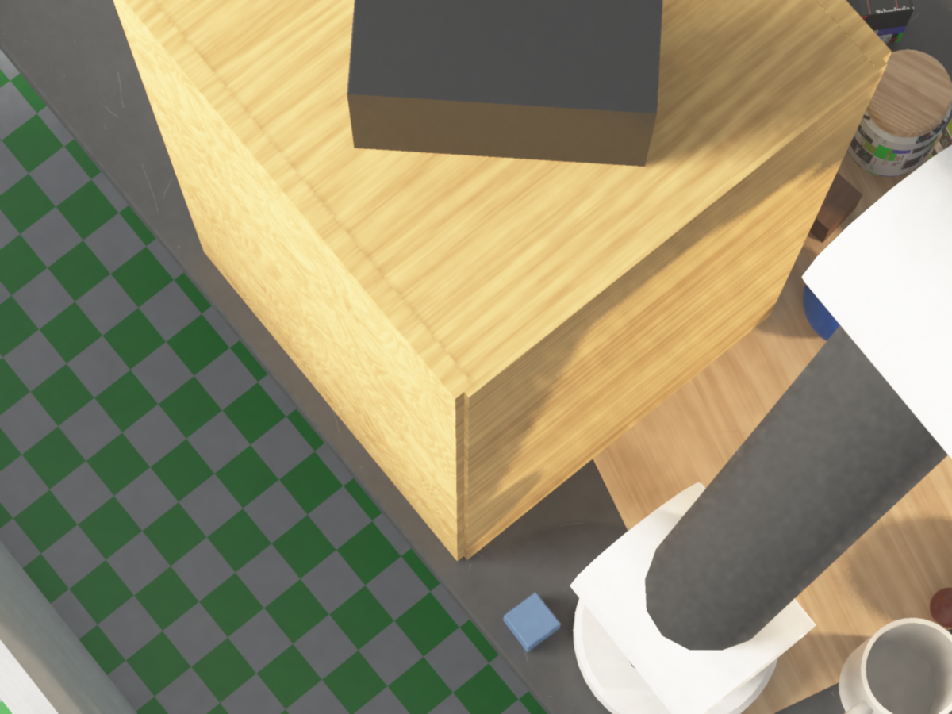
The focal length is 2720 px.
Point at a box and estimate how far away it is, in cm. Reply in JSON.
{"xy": [507, 78], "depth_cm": 127.2}
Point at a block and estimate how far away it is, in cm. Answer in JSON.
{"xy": [531, 622], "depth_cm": 181.5}
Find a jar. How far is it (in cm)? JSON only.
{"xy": [903, 115], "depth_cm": 181.6}
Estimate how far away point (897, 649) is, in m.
1.835
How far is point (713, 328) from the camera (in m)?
1.740
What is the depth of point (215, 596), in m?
2.595
